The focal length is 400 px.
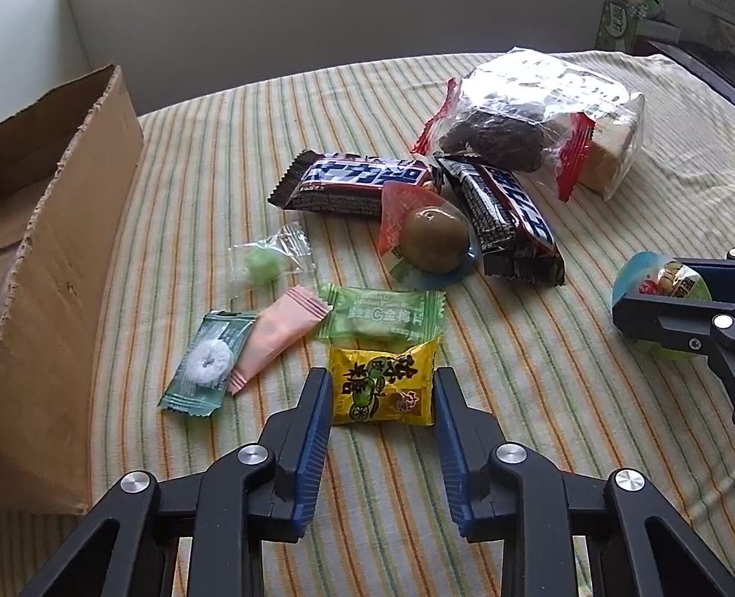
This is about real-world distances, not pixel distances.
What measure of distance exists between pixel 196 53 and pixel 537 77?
2.010 ft

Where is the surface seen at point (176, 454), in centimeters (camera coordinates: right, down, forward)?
(-6.5, 5.4, 11.7)

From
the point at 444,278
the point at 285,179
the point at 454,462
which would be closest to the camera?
the point at 454,462

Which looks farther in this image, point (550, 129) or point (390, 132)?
point (390, 132)

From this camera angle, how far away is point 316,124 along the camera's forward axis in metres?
0.232

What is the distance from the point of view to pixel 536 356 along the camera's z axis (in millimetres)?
134

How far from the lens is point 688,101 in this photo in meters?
0.269

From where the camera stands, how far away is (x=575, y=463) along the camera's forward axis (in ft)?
0.363

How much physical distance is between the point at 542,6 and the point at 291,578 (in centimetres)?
95.9

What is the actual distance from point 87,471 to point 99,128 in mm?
160

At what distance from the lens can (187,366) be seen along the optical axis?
13.1 centimetres

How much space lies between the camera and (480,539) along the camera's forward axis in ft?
0.220

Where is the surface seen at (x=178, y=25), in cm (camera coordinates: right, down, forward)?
(-32.7, -45.5, 50.2)

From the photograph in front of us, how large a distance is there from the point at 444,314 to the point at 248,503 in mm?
101

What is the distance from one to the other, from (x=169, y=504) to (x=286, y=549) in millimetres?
52

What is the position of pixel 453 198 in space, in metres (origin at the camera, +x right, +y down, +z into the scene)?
(0.041, -0.048, 0.182)

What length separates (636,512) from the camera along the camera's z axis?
0.054 metres

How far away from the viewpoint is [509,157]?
173mm

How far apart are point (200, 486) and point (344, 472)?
57 mm

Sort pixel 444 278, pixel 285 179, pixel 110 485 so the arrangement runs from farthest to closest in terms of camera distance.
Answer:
pixel 285 179 → pixel 444 278 → pixel 110 485

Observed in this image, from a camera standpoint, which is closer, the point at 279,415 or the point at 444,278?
the point at 279,415

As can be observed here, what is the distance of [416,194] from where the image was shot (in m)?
0.159

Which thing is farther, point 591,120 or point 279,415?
point 591,120
